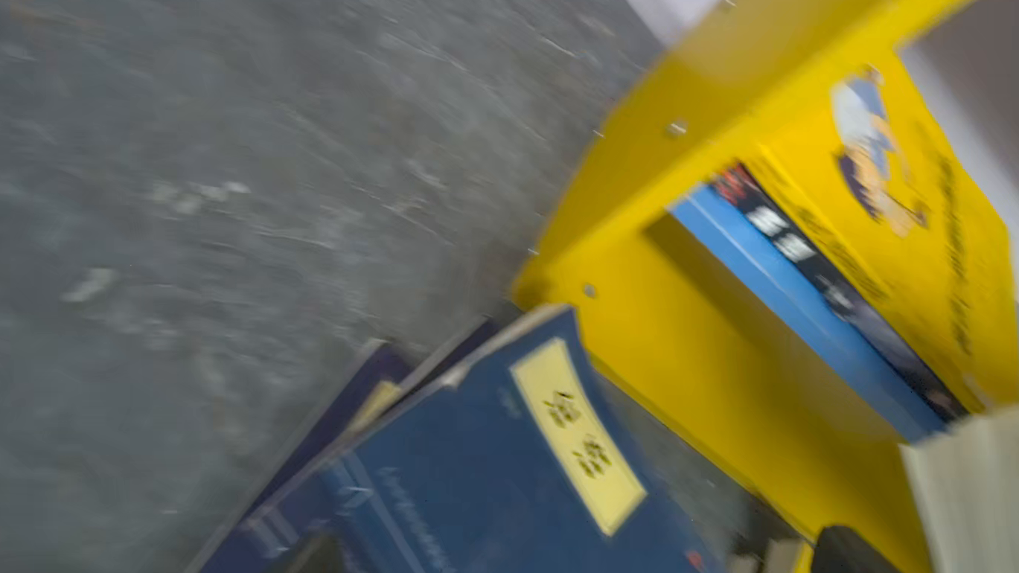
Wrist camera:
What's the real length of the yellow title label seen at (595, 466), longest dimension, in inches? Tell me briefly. 3.6 in end to end.
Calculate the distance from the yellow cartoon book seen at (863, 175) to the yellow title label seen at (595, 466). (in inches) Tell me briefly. I'd say 7.3 in.
